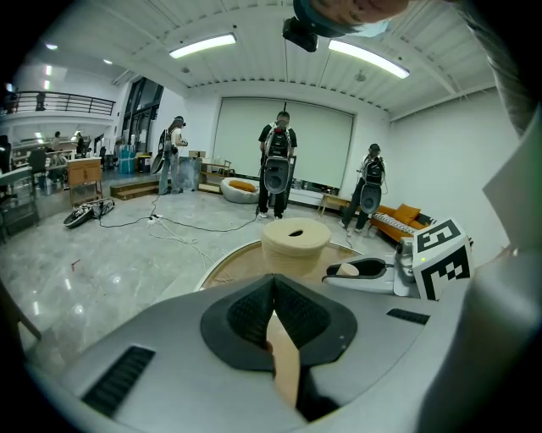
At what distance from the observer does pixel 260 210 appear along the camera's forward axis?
79.10 inches

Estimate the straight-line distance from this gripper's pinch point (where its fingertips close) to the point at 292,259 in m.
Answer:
0.167

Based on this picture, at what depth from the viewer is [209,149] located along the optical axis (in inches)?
119.58

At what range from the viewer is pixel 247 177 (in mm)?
3397

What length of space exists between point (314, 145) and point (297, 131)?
1.844ft

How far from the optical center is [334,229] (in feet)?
6.585

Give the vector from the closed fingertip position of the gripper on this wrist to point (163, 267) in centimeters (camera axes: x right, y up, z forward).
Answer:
(-76.6, -32.5, 58.6)

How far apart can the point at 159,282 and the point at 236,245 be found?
68.9cm

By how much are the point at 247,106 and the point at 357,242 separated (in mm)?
3977

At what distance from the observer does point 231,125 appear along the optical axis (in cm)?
297.6

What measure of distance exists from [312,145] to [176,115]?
4.133 m

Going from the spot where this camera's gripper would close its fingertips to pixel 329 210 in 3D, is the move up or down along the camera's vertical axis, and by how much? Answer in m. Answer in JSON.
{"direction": "up", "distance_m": 0.158}

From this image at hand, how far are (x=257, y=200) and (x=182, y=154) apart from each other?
110.45 inches

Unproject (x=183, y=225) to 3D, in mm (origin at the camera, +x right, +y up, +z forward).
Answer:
(-1004, -130, 1289)

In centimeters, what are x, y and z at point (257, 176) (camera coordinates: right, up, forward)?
(-37.5, 103.1, 335.8)

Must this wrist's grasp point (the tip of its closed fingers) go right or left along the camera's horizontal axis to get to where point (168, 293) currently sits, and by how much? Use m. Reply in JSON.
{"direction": "left", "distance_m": 0.589}

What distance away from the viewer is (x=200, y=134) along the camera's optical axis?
2.921 meters

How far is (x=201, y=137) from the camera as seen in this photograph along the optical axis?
2944 mm

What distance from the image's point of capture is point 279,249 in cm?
25.9

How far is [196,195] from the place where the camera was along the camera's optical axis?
8.325 ft

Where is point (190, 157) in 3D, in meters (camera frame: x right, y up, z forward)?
(-1.936, 1.359, 2.605)

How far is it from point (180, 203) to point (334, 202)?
115.75 inches

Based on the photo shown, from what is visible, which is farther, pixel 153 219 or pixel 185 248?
pixel 153 219

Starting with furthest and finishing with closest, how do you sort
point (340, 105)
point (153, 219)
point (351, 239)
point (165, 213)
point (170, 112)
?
1. point (170, 112)
2. point (340, 105)
3. point (351, 239)
4. point (165, 213)
5. point (153, 219)

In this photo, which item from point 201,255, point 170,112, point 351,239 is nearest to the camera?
point 201,255

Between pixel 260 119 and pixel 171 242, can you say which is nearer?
pixel 171 242

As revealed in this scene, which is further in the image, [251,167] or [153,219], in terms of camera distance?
[251,167]
